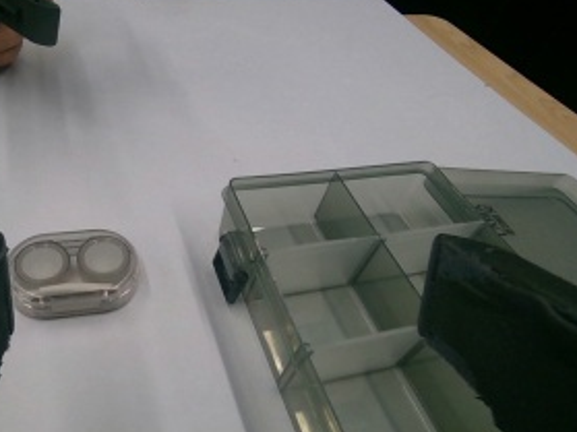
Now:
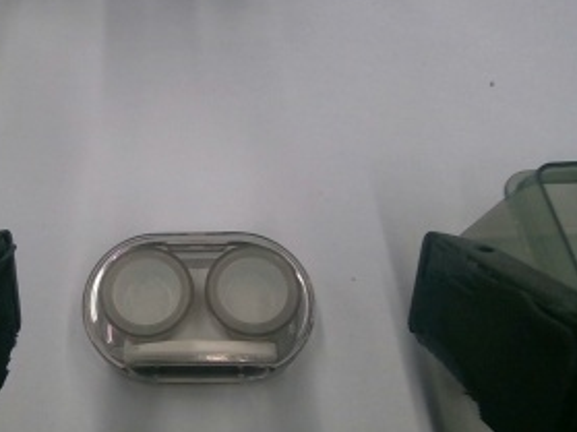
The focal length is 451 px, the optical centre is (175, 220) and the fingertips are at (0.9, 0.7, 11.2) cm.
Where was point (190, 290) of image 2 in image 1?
[68, 260]
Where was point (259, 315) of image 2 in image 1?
[108, 268]
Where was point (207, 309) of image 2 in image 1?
[78, 269]
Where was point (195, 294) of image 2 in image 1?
[71, 262]
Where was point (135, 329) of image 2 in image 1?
[36, 281]
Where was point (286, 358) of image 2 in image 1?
[124, 288]
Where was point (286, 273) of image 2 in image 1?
[122, 248]
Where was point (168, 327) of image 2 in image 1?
[56, 279]
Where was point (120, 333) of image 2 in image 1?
[28, 284]
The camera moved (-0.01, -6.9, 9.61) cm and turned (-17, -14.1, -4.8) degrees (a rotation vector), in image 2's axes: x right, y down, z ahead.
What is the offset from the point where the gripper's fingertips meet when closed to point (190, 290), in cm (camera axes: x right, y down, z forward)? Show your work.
In image 1: (68, 260)
Lens distortion: small
With the camera's turn undone = (68, 260) rotated by (17, 14.1, 4.8) degrees = (183, 120)
Parallax in y = 120 - 290 = -170 px
Pixels from centre = 120 - 220 = -100 px
Depth = (focal length · move down - pixels from centre · move ahead) / parallax = (451 · (-6.9) - (-100) · 9.61) / (-170) = (-3111.9 - (-961)) / (-170) = -2150.9 / (-170) = 12.7 cm
Right of the camera = (x - centre x) · depth / focal length = (190 - 175) · 12.7 / 451 = 0.4 cm
Down from the camera = (y - centre y) · depth / focal length = (290 - 220) · 12.7 / 451 = 2.0 cm
From the fingertips = (right, down, depth) - fingertips = (0.4, 2.0, 12.7) - (0.9, 0.7, 11.2) = (-0.5, 1.3, 1.5) cm
Would closing now pinch that exact spot? maybe
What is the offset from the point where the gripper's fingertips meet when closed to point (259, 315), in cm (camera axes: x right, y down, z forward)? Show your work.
In image 1: (108, 268)
Lens distortion: small
With the camera's turn undone = (108, 268) rotated by (17, 14.1, 4.8) degrees = (222, 131)
Parallax in y = 131 - 315 = -184 px
Pixels from centre = 131 - 220 = -89 px
Depth = (focal length · move down - pixels from centre · move ahead) / parallax = (451 · (-6.9) - (-89) · 9.61) / (-184) = (-3111.9 - (-855.29)) / (-184) = -2256.61 / (-184) = 12.3 cm
Right of the camera = (x - centre x) · depth / focal length = (259 - 175) · 12.3 / 451 = 2.3 cm
Down from the camera = (y - centre y) · depth / focal length = (315 - 220) · 12.3 / 451 = 2.6 cm
From the fingertips = (right, down, depth) - fingertips = (2.3, 2.6, 12.3) - (0.9, 0.7, 11.2) = (1.4, 1.9, 1.1) cm
Would closing now pinch that exact spot? no
